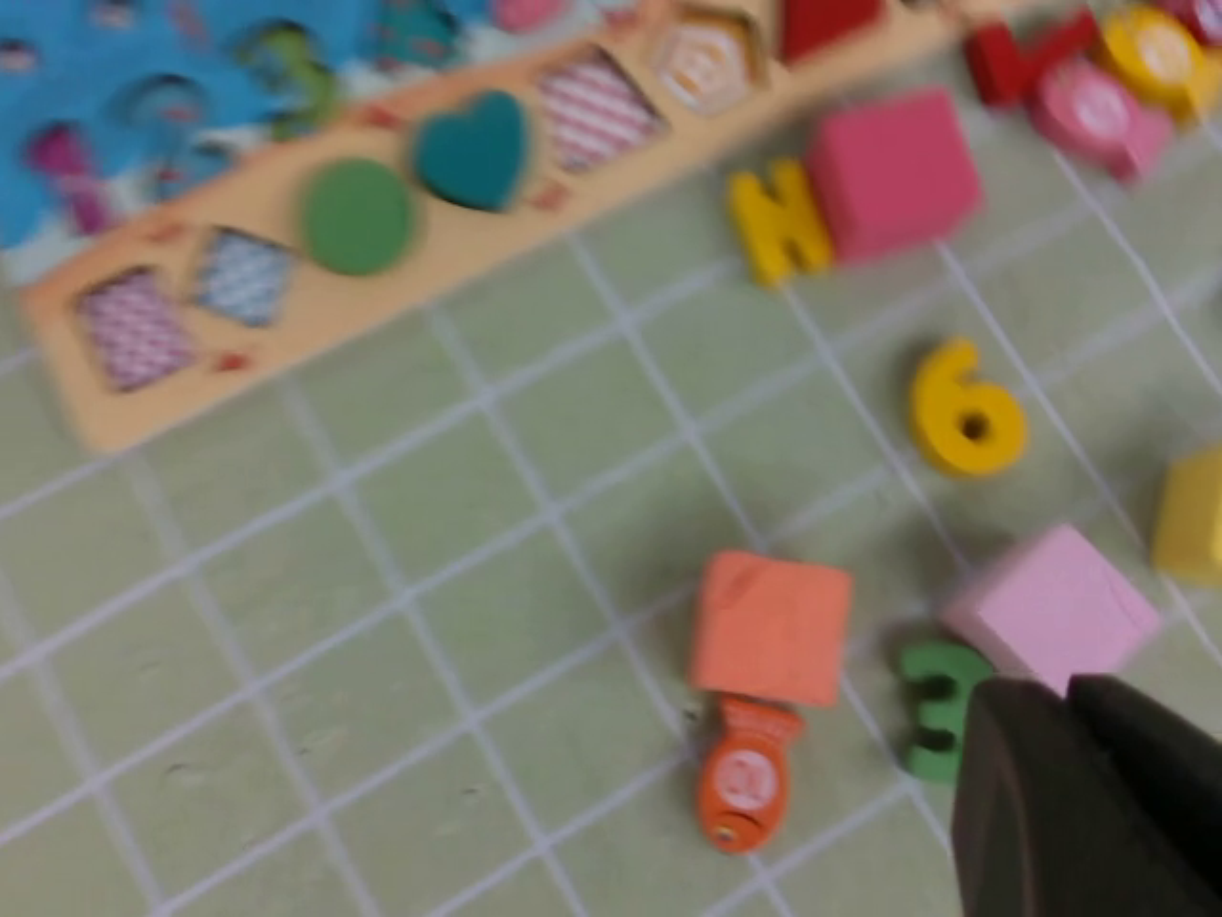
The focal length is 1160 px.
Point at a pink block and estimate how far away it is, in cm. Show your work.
Location: (1053, 604)
Opposite edges: (1001, 669), (1109, 561)
Apparent size = √((1109 − 1001)² + (669 − 561)²) = 153 px
True size ≈ 4.1 cm
Distance from the camera = focal length × true size ÷ apparent size = 1160 × 4.1 ÷ 153 = 31.1 cm
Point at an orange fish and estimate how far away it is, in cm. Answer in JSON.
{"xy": [747, 793], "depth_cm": 31.7}
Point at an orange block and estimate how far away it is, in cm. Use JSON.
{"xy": [774, 627], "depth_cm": 30.3}
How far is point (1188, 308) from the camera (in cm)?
36.9
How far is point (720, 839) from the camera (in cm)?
31.7
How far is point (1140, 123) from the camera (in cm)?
37.2
